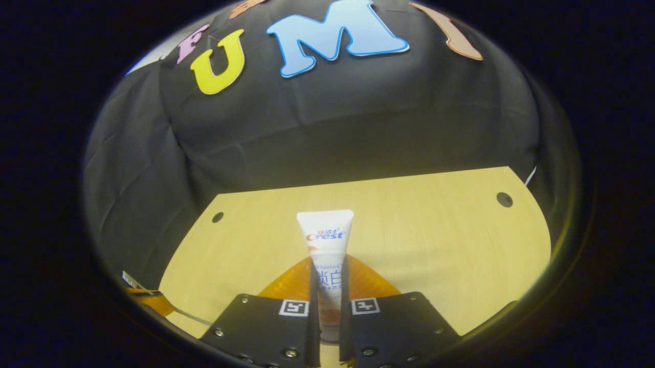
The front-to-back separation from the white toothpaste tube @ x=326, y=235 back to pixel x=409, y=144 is 0.293 metres.
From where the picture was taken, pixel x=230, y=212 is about 0.518 metres away.
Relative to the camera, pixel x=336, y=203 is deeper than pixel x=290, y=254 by 0.123 metres.
